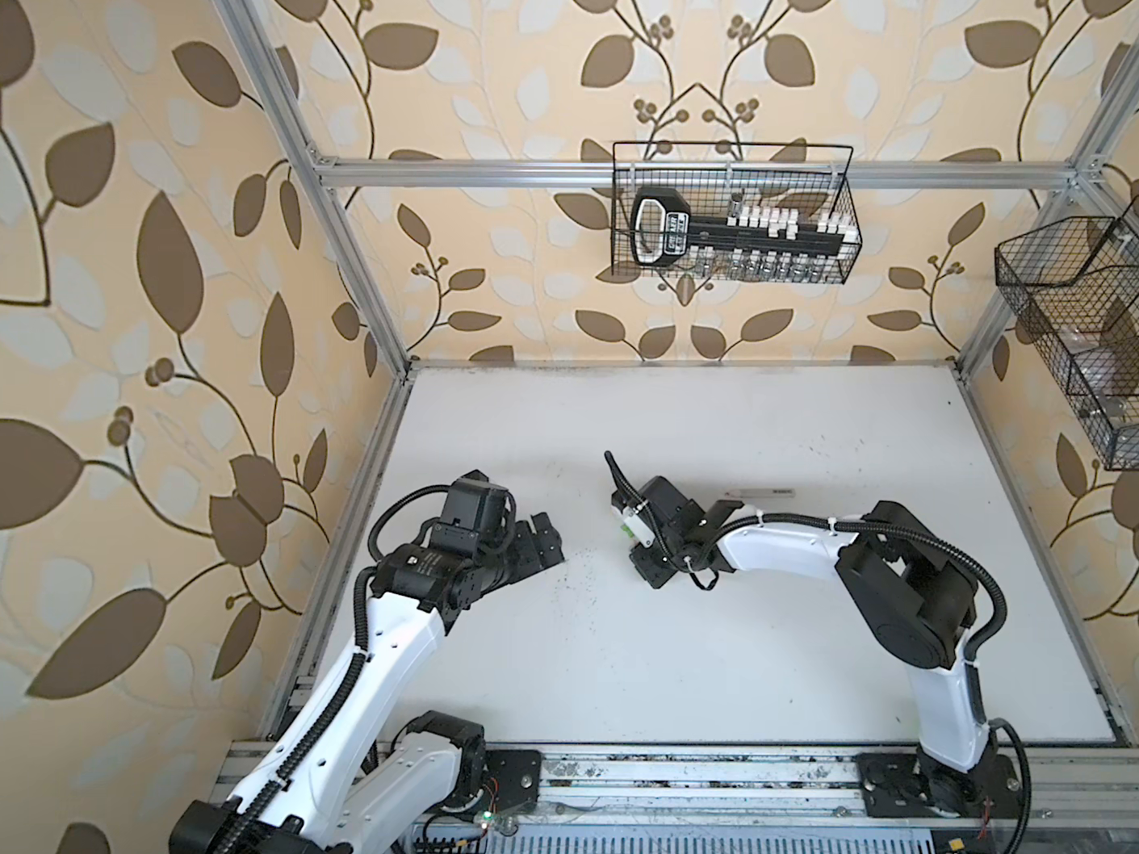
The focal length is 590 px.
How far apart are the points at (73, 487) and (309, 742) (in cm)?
38.4
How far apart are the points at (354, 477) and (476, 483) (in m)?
0.643
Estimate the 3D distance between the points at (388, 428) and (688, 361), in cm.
63.2
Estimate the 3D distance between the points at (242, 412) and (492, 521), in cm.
44.1
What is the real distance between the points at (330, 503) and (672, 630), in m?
0.599
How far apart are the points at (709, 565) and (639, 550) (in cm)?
17.5
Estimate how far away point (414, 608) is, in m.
0.518
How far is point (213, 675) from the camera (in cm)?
75.6
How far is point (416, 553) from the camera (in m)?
0.561
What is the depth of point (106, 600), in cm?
60.8
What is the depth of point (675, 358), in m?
1.281
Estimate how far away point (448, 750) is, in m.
0.633
